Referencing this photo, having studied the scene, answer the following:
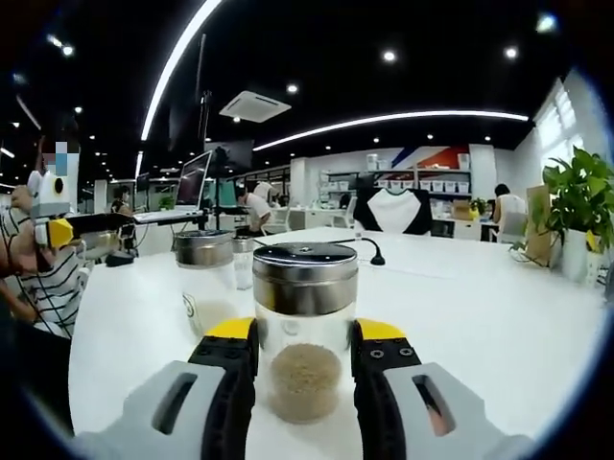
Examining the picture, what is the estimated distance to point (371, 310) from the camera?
25.8 centimetres

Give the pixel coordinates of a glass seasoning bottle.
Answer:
(305, 331)

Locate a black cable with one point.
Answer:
[377, 259]

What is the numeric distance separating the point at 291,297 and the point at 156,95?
319.9 centimetres

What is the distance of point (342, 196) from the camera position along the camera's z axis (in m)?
5.798

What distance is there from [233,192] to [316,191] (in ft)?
14.144

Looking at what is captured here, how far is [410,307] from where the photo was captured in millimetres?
253

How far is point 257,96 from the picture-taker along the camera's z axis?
242.1 centimetres

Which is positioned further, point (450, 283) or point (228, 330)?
point (450, 283)

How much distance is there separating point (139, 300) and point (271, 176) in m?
5.944

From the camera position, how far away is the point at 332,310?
0.079m

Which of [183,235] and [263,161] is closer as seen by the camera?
[183,235]

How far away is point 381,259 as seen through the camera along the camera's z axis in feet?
1.480

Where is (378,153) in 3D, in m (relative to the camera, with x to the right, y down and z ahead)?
(2.059, -2.128, 5.171)

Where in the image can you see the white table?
(480,327)

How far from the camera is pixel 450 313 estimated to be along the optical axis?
0.212 meters

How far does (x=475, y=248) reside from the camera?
572mm

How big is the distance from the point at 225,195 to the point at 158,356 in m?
1.916

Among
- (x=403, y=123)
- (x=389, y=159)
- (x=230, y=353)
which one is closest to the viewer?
(x=230, y=353)

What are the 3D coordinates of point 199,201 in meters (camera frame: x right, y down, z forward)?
(-0.391, -0.101, 0.669)
